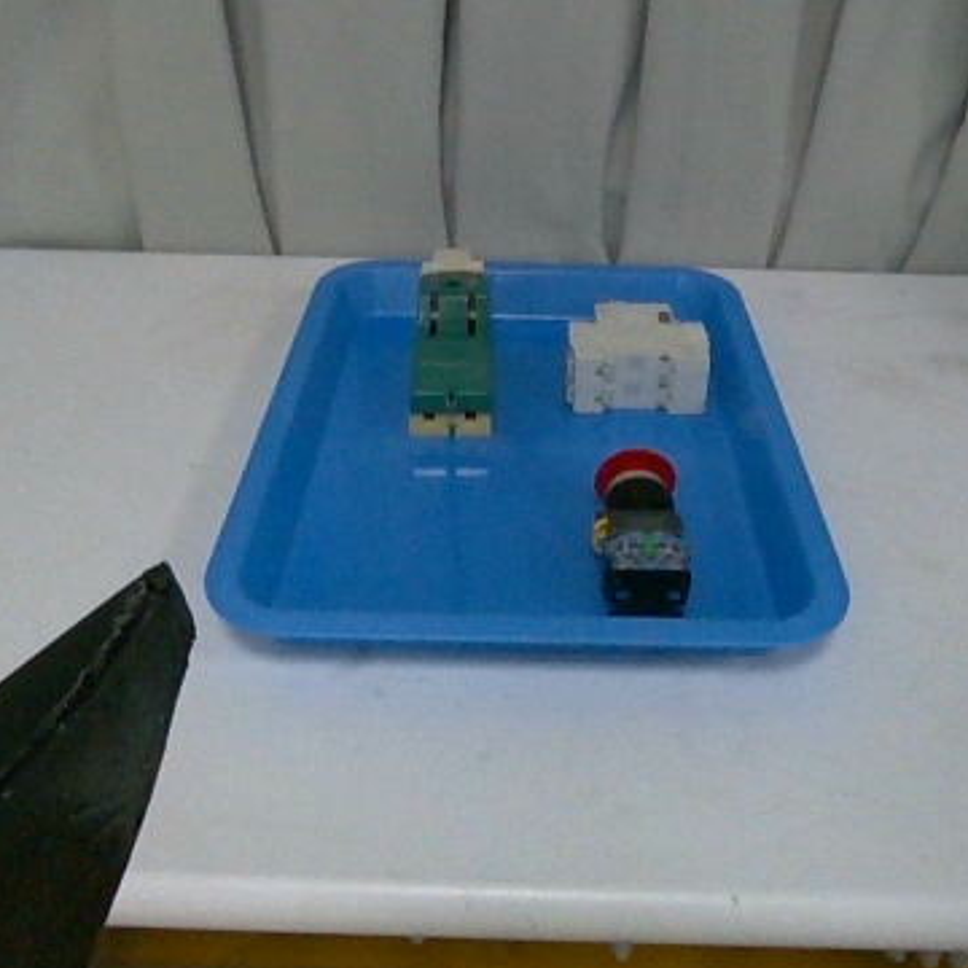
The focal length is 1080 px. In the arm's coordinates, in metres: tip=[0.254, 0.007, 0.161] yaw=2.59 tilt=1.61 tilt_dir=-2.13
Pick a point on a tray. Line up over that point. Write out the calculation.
Tray: pixel (324, 557)
Where the gripper would land: below the image
Error right in the image ≈ -0.085 m
Error up in the image ≈ 0.315 m
Image right, in the arm's axes = (cos(yaw), sin(yaw)) = (cos(2.59), sin(2.59)) = (-0.852, 0.524)
Image up, in the arm's axes = (-sin(yaw), cos(yaw)) = (-0.524, -0.852)
Move = error right · image right + error up · image up = -0.085 · (-0.852, 0.524) + 0.315 · (-0.524, -0.852) = (-0.093, -0.313) m
Goal = tip + move = (0.254, 0.007) + (-0.093, -0.313) = (0.161, -0.306) m
Length of the move = √((-0.093)² + (-0.313)²) = 0.327 m
Already lined up (within 0.02 m)? 0.327 ≥ 0.02, so no
